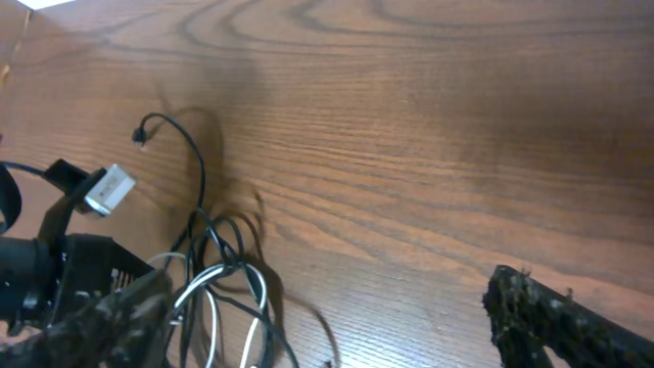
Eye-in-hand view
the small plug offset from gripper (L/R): 242mm left
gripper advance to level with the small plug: 341mm
